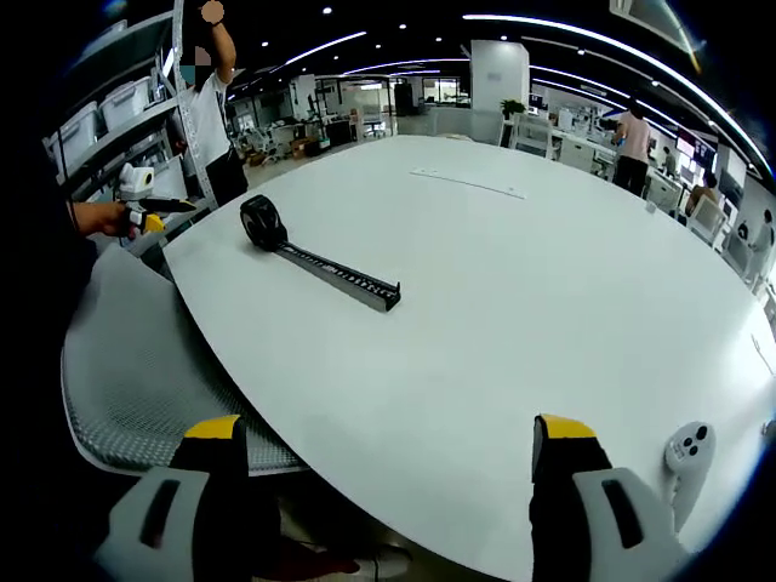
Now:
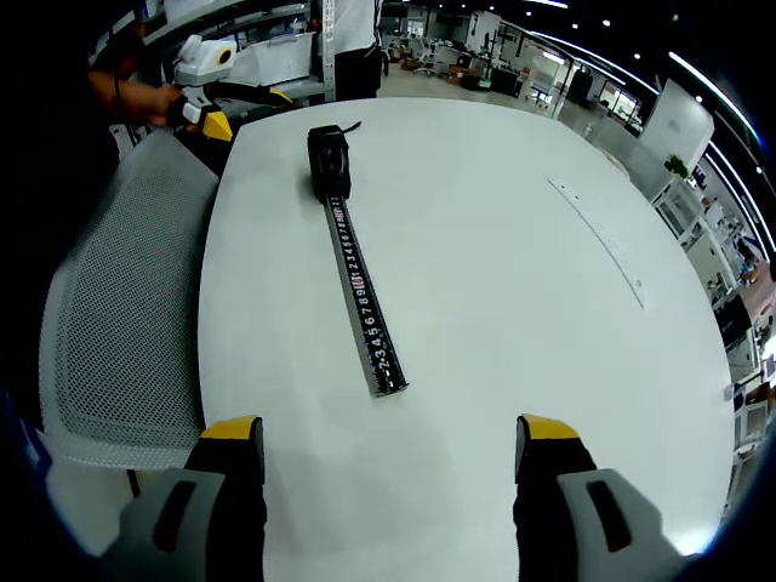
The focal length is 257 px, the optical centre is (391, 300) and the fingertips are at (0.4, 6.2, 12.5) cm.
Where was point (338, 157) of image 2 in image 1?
[272, 211]
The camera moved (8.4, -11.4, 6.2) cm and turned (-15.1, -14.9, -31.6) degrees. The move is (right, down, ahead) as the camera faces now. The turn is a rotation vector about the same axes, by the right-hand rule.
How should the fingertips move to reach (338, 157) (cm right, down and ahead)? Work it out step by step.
In image 1: (272, 211)
Lens distortion: large, but it has little effect on this depth
Without the rotation = (272, 211) rotated by (15.1, 14.9, 31.6) degrees = (419, 98)
Parallax in x = 419 - 338 = 81 px
Pixels from centre = 419 - 391 = 28 px
Depth = (focal length * move right - pixels from centre * move ahead) / parallax = (257 * 8.4 - 28 * 6.2) / 81 = (2158.8 - 173.6) / 81 = 1985.2 / 81 = 24.5 cm
Right of the camera ≈ -5.8 cm
Down from the camera ≈ -15.6 cm
From the fingertips = (right, down, depth) - fingertips = (-5.8, -15.6, 24.5) - (0.4, 6.2, 12.5) = (-6.2, -21.8, 12.0) cm
Would the fingertips close on that exact spot? no
